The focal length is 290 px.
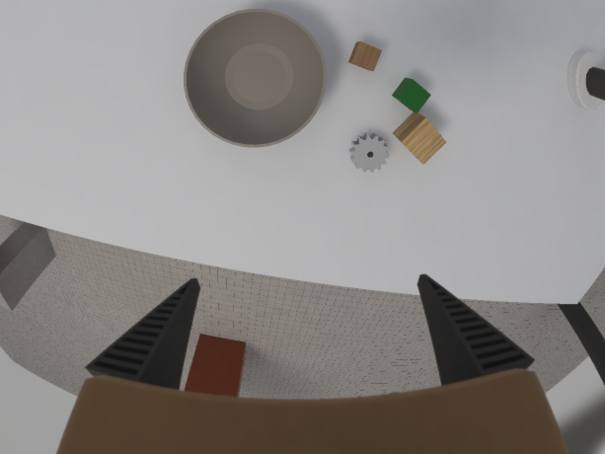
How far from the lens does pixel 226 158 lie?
32.1 centimetres

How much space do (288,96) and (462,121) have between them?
20.5cm

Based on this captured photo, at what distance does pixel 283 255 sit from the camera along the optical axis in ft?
1.309

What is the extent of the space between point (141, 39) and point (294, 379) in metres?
2.105

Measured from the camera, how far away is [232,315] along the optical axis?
146.4cm

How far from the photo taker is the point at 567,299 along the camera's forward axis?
0.481 metres

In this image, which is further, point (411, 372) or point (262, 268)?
point (411, 372)

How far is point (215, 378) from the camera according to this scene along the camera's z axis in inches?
53.33

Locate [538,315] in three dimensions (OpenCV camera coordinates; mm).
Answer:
(1766, 659, 1550)

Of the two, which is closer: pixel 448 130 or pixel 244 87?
pixel 244 87

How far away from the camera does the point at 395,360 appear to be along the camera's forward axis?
173.5 centimetres

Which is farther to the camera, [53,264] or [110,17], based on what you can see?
[53,264]

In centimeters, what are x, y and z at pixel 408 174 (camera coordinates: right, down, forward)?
(12.9, -6.5, 32.8)

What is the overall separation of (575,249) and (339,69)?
0.578m

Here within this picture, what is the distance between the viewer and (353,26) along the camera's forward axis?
0.238 meters

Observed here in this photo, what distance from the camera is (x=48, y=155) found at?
306 mm

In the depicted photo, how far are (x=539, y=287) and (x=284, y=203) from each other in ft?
1.821
